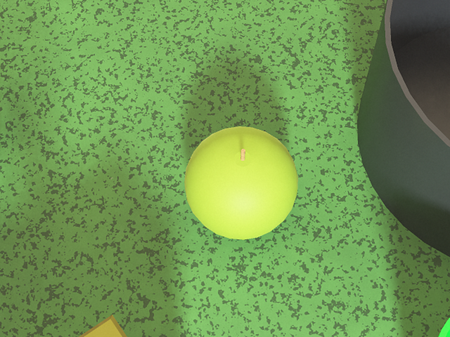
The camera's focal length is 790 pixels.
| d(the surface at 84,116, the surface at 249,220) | 15.4 cm. |
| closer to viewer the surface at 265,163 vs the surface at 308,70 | The surface at 265,163. |
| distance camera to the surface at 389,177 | 48.9 cm. |
